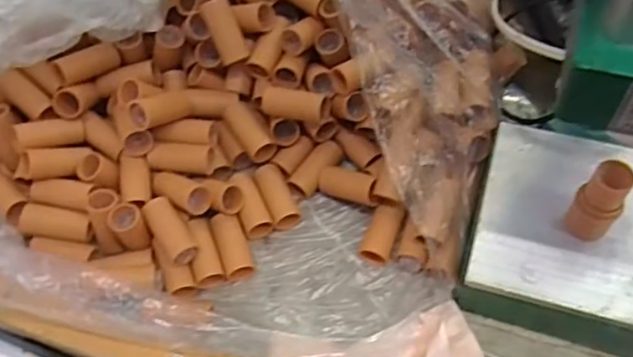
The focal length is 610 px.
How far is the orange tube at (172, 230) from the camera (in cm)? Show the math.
Edge pixels: (147, 201), (191, 261)
Real size ≈ 5.0 cm
Size in pixels = sqrt((191 - 147)^2 + (261 - 201)^2) = 74 px
Distance = focal length * real size / size in pixels = 610 * 5.0 / 74 = 41.2 cm
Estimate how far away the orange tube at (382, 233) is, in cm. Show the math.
Edge pixels: (391, 205), (371, 260)
Real size ≈ 4.1 cm
Size in pixels = sqrt((391 - 371)^2 + (260 - 205)^2) = 59 px
Distance = focal length * real size / size in pixels = 610 * 4.1 / 59 = 42.4 cm
